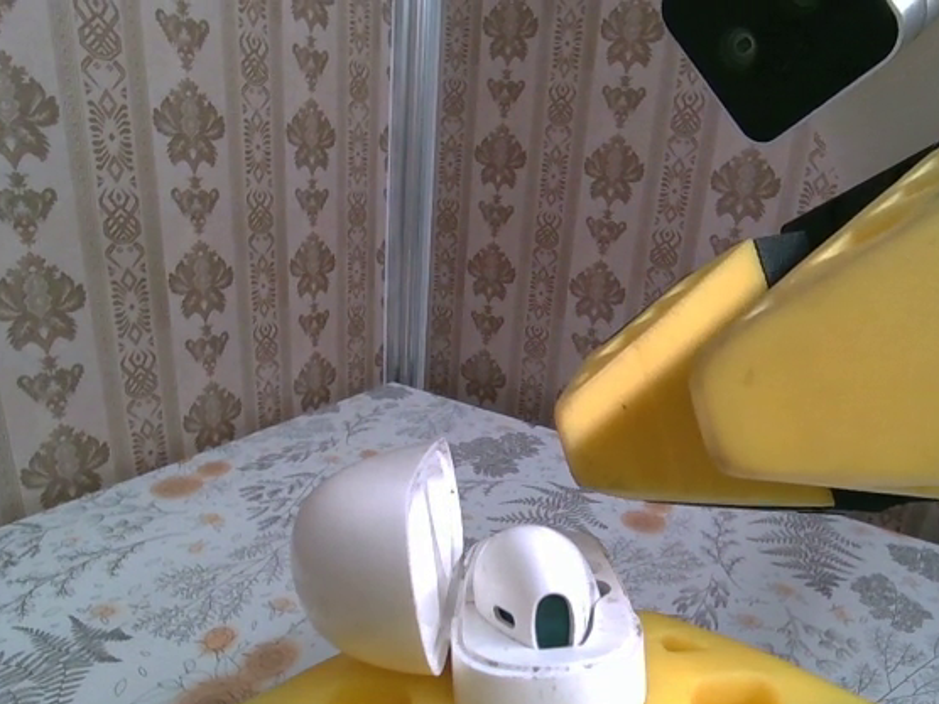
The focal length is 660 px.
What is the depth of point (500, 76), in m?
0.74
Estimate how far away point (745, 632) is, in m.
0.46
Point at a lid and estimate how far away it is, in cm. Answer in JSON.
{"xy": [377, 532], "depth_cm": 6.2}
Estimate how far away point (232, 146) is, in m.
0.60
